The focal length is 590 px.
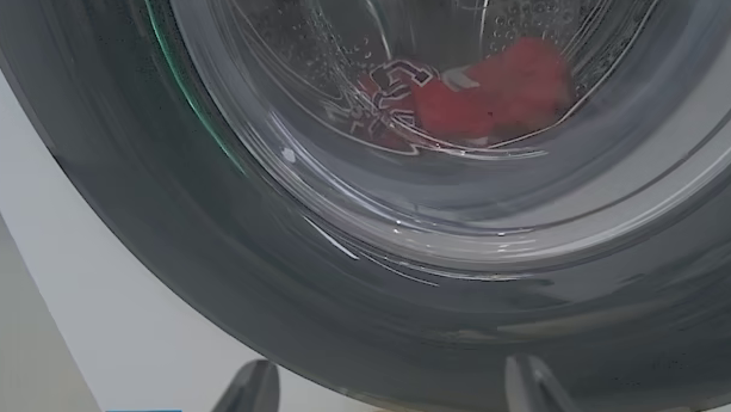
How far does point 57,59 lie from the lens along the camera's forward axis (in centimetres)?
27.9

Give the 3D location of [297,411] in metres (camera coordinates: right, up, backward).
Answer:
(-0.056, -0.166, -0.453)

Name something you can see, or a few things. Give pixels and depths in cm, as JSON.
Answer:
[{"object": "red jersey clothes", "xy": [496, 91], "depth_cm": 41.1}]

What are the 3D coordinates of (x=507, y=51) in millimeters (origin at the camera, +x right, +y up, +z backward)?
(94, 101, -404)

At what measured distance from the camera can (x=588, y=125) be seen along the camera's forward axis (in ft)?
1.24

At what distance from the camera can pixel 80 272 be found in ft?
1.26

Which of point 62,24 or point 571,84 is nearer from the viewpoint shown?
point 62,24

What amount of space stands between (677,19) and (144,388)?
0.44 m

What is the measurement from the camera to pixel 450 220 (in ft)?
1.23

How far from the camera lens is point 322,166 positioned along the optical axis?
372 mm

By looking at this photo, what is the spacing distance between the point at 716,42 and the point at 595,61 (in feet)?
0.25

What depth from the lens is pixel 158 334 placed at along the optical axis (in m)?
0.41

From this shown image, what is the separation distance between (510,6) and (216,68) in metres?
0.19

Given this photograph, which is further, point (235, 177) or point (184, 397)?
point (184, 397)

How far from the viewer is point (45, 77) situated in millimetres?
276

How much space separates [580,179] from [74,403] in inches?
23.07

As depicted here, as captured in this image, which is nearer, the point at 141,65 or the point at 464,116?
the point at 141,65

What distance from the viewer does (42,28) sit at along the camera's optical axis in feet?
0.88
